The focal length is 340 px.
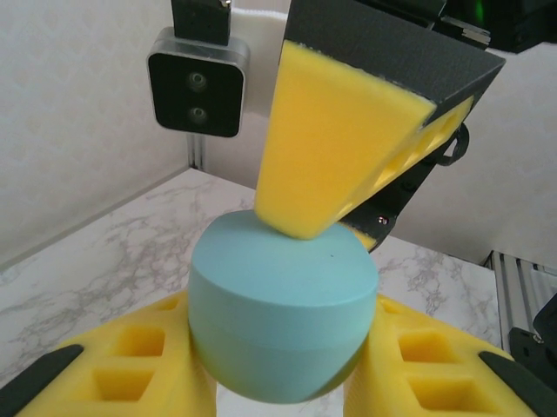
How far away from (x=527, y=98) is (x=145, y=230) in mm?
697

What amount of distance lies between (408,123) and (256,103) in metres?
0.117

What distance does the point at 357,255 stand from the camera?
72 mm

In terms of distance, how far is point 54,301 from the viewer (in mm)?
473

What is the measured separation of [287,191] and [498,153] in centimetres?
66.9

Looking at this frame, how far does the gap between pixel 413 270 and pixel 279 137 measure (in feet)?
1.982

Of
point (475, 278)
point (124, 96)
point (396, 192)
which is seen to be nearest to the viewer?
point (396, 192)

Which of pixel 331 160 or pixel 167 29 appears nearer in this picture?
pixel 331 160

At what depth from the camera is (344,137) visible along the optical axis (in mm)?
66

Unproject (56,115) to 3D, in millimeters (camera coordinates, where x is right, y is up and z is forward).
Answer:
(-359, 150, 547)

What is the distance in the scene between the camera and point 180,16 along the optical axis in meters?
0.138

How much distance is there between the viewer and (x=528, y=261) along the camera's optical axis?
66.3 cm

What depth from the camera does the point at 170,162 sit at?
33.30 inches

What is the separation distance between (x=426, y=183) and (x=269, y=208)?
0.682 metres

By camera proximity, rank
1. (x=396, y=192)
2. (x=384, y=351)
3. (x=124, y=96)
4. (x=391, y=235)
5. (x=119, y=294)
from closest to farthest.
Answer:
(x=384, y=351), (x=396, y=192), (x=119, y=294), (x=124, y=96), (x=391, y=235)

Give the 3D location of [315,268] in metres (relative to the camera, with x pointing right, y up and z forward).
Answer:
(0.007, -0.011, 0.064)

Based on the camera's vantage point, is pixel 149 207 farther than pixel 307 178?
Yes

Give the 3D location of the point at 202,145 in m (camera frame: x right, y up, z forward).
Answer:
(-0.196, 0.164, 0.891)

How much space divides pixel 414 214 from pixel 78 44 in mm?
699

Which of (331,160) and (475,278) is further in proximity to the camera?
(475,278)

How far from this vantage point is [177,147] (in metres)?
0.851

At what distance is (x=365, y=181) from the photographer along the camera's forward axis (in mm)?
69

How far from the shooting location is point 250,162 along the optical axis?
0.857 meters
